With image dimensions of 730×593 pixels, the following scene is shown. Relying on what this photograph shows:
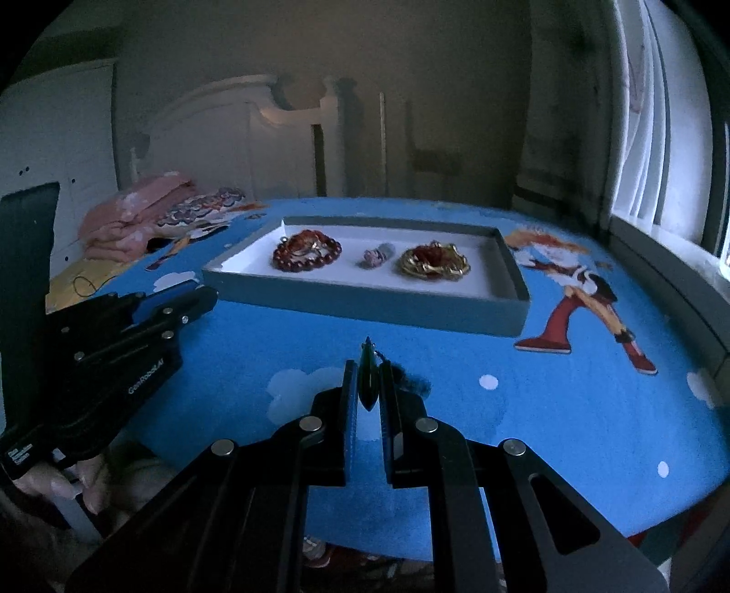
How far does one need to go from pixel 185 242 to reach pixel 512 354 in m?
0.519

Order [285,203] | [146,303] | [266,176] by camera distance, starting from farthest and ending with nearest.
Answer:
1. [266,176]
2. [285,203]
3. [146,303]

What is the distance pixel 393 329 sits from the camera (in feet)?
0.695

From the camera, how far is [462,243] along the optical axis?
331mm

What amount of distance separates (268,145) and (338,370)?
3.784 feet

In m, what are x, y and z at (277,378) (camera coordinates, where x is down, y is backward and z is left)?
(0.050, -0.172, 0.059)

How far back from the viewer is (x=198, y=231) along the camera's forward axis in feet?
1.530

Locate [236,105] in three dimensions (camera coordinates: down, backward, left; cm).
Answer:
(-86.8, -92.0, 57.8)

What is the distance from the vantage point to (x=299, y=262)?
0.290 metres

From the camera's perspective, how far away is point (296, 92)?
0.881 metres

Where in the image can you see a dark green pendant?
[367, 379]

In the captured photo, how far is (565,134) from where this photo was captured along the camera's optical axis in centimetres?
48.7

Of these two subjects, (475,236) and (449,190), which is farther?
(449,190)

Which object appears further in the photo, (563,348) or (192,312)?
(563,348)

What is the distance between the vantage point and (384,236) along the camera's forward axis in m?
0.353

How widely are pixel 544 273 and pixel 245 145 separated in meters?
1.237

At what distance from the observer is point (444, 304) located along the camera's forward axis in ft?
0.637

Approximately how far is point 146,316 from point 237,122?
1.226 m
